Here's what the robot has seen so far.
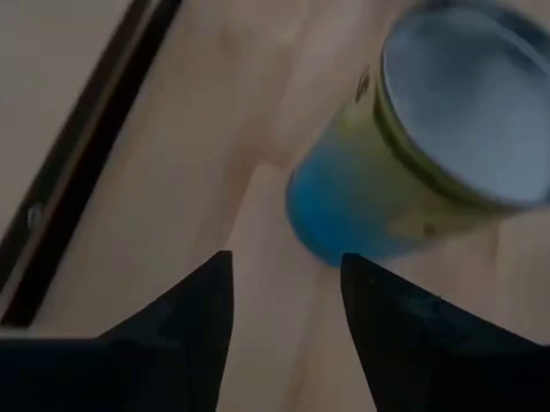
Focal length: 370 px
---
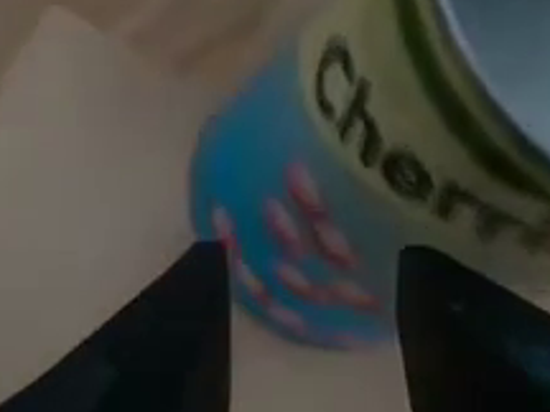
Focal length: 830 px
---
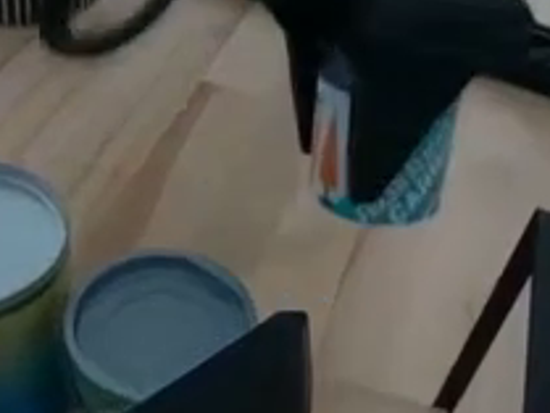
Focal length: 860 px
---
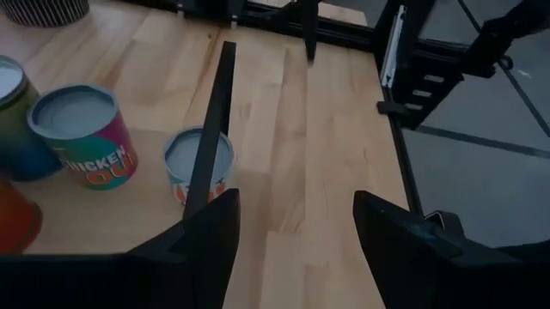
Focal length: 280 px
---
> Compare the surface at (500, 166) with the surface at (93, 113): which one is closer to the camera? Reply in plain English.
I'd say the surface at (93, 113).
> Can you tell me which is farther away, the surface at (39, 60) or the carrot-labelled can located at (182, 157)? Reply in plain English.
The surface at (39, 60), I'd say.
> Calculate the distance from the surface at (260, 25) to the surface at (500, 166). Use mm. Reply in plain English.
Just about 1804 mm.
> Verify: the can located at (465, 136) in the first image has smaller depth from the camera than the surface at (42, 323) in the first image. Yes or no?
Yes
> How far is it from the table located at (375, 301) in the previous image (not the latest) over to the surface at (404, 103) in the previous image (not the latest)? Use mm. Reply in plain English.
Around 193 mm.
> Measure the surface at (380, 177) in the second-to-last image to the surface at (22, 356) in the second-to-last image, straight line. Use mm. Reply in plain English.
151 mm or so.
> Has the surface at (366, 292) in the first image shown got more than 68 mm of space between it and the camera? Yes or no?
Yes
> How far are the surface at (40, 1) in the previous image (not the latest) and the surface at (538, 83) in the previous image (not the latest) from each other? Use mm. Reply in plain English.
Close to 373 mm.
